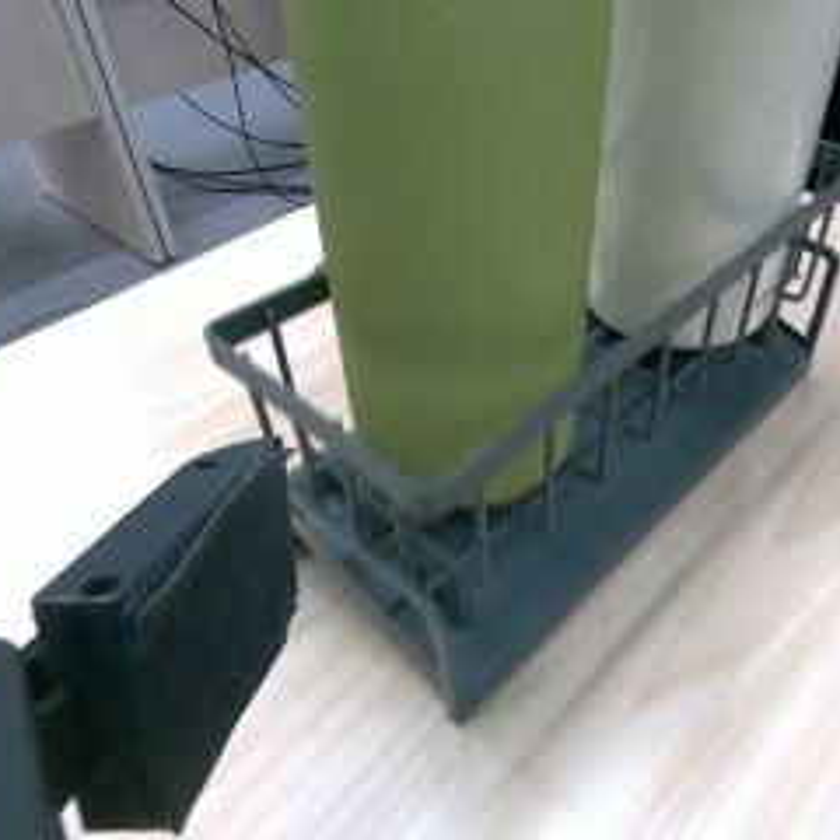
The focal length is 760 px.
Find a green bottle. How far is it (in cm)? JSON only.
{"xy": [449, 85], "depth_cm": 14.5}
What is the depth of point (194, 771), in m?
0.07
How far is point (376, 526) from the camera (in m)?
0.24
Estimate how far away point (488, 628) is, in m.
0.24
